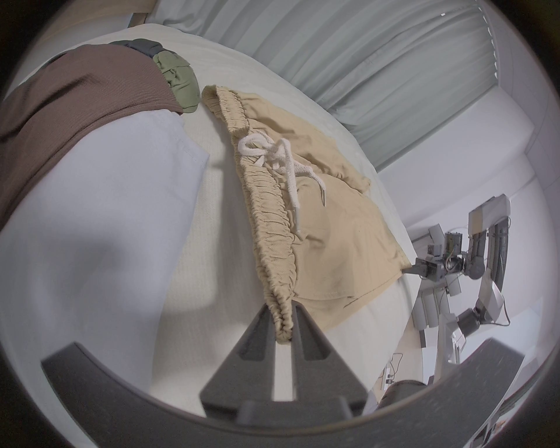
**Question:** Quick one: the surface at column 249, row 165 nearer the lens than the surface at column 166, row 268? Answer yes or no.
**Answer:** No.

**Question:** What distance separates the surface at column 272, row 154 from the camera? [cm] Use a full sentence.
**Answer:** The distance from the camera to the surface at column 272, row 154 comes out to 13.2 cm.

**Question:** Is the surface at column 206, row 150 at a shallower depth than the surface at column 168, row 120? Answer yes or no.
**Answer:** No.

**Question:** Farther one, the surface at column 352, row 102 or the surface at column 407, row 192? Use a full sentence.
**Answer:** Of the two, the surface at column 352, row 102 and the surface at column 407, row 192, the farther is the surface at column 407, row 192.

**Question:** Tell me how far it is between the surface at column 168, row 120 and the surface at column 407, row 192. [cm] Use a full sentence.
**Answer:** The vector from the surface at column 168, row 120 to the surface at column 407, row 192 has a length of 245.2 cm.

